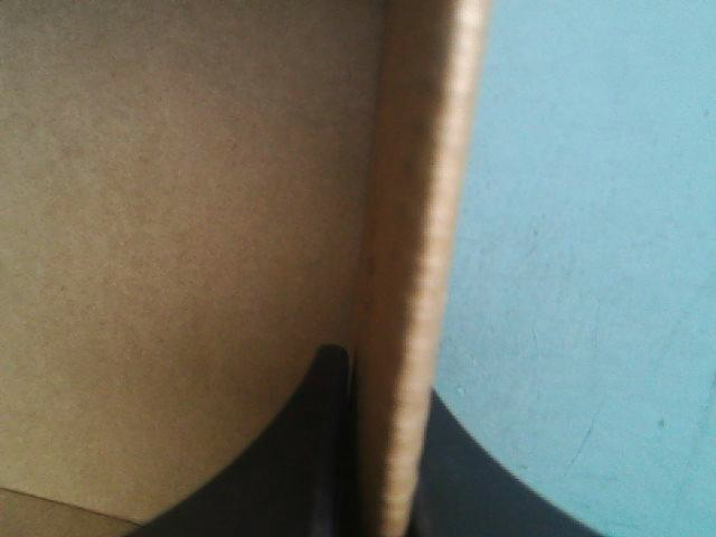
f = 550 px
Q: Compare pixel 293,377 with pixel 499,87: which one is closer to the camera?
A: pixel 293,377
Q: What's the camera depth reading for pixel 511,320 in mm? No need to be exact.
A: 288
Q: pixel 706,335 further from lens than pixel 473,517
A: Yes.
Q: Estimate the camera's range to pixel 516,473. I need it in mm. No need to be exact.
A: 279
Q: How much is the distance from pixel 516,473 to pixel 636,107 in mm? No need to be exact.
A: 204
Q: Along the viewing direction, how far away is pixel 636,107 in mm? No need to be exact.
A: 305
